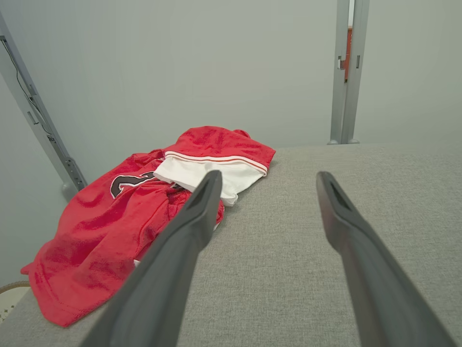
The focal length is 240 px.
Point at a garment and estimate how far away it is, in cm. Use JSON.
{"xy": [210, 148], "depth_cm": 38.3}
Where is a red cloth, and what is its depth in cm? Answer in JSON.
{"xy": [72, 269], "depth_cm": 26.3}
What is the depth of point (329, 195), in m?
0.09
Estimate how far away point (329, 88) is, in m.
0.70
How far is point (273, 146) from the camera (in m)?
0.80
